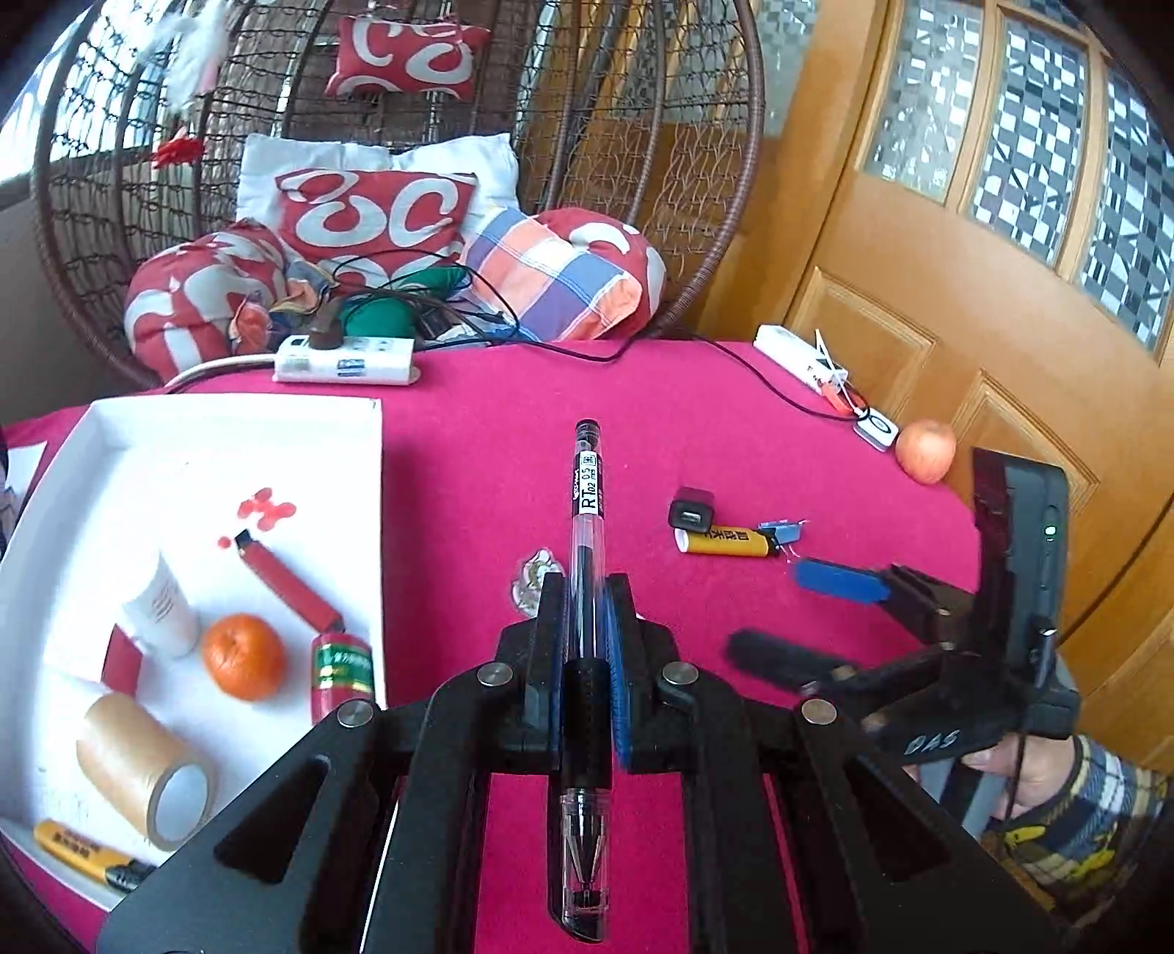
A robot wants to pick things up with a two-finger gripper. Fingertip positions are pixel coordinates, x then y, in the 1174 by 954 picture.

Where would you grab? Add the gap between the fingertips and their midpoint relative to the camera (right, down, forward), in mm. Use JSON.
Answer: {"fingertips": [[732, 523], [740, 570]], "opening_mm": 45, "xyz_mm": [110, 46, 306]}

